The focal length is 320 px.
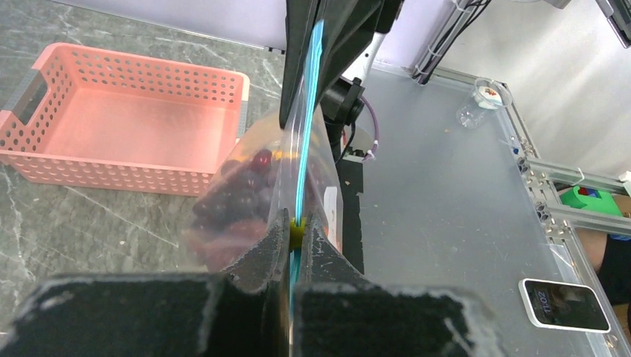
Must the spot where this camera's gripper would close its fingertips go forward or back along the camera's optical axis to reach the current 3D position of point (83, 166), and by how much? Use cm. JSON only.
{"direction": "forward", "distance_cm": 24.9}

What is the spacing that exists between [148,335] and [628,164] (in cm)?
216.8

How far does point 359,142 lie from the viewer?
0.62m

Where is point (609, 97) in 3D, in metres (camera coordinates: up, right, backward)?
(0.308, 1.087, -1.171)

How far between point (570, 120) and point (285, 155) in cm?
153.4

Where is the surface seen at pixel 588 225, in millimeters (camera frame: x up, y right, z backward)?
(-94, 569, -661)

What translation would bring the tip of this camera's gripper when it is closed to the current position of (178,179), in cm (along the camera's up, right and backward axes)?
(1.9, -17.9, -28.8)

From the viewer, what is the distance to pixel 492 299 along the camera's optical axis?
20.31 inches

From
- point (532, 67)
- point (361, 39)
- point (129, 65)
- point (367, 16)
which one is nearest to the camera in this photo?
point (367, 16)

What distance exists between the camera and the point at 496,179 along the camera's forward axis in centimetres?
67.8

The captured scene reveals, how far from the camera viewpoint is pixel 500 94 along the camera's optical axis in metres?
0.83

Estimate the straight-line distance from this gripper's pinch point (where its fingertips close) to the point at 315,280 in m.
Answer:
0.07

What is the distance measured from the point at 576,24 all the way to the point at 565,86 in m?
0.26

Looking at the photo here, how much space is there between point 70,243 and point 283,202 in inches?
15.91

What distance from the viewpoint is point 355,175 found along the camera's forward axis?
22.92 inches

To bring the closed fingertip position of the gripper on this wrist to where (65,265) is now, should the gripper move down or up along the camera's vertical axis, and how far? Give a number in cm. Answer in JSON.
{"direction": "down", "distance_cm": 8.8}

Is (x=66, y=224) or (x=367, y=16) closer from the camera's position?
(x=367, y=16)

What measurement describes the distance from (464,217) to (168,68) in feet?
1.91

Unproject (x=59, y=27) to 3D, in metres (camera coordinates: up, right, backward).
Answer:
(0.292, -0.489, -0.608)

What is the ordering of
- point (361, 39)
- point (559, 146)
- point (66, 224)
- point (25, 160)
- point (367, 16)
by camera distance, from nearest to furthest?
1. point (367, 16)
2. point (361, 39)
3. point (25, 160)
4. point (66, 224)
5. point (559, 146)

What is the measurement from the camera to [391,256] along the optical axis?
1.677 ft

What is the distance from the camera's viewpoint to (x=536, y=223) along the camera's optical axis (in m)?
0.64

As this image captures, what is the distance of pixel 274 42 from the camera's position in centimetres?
76.8

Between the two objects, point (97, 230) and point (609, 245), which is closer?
point (97, 230)

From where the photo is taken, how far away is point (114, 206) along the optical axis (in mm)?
449

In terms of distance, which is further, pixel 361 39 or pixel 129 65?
pixel 129 65

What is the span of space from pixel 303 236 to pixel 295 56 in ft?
0.26
